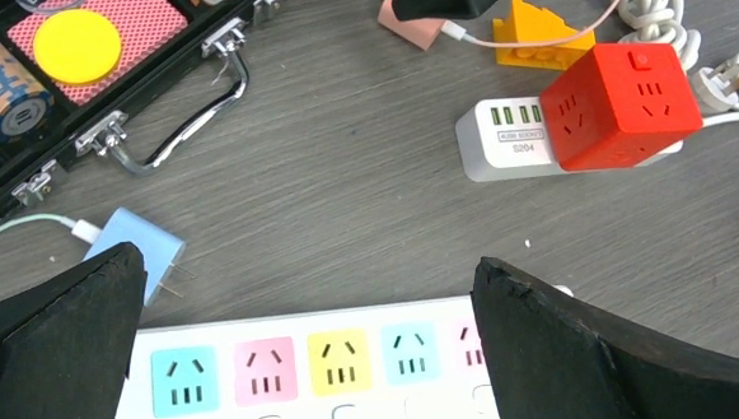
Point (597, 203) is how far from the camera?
The depth is 41.7 cm.
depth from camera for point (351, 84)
Close to 38.6 cm.
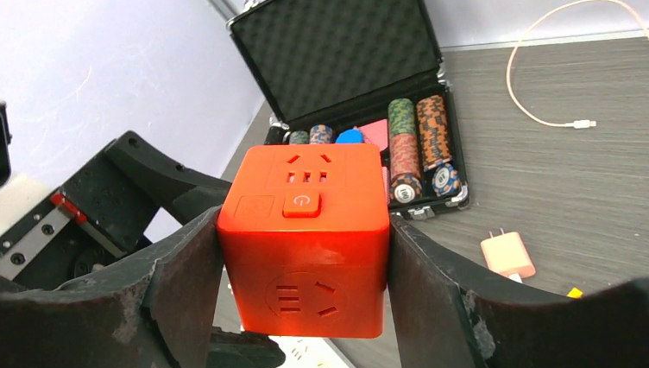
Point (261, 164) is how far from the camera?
The depth is 15.3 cm.
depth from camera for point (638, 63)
Close to 45.9 cm.
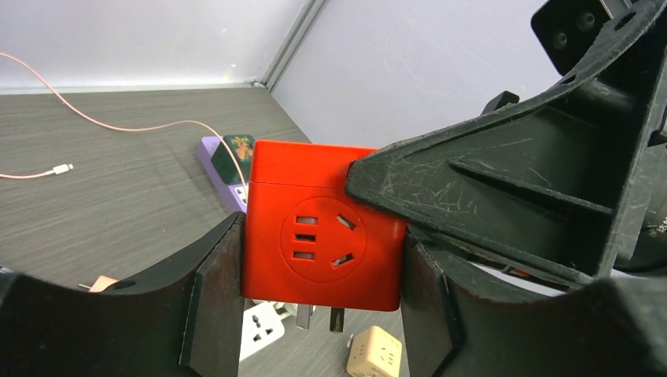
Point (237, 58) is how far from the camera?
The depth is 74.2 cm.
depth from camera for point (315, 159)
Close to 12.1 cm.
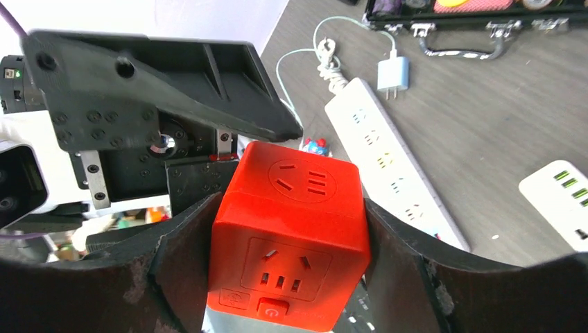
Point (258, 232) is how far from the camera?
The depth is 10.6 cm.
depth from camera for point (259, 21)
Close to 71.0 cm.
